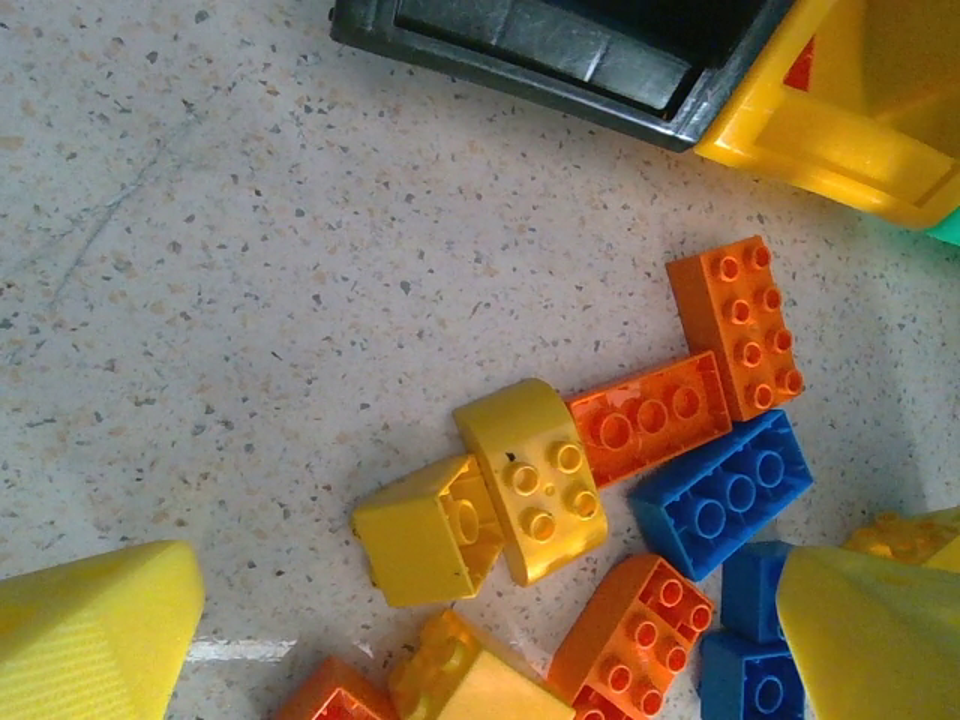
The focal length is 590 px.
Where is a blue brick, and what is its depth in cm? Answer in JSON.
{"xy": [752, 570], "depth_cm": 21.7}
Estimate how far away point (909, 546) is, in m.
0.24
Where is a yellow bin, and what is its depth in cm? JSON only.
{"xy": [861, 134], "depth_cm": 20.1}
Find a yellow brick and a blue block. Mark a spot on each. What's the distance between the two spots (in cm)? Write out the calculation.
Yellow brick: at (518, 431), depth ≈ 18.1 cm
Blue block: at (708, 501), depth ≈ 19.9 cm
Difference in the image plane ≈ 7.2 cm
Depth difference = 19.9 − 18.1 = 1.8 cm
Total distance = √(difference in the image plane² + depth difference²) = √(7.2² + 1.8²) = 7.4 cm
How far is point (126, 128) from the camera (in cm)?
15.9
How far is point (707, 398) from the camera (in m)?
0.22
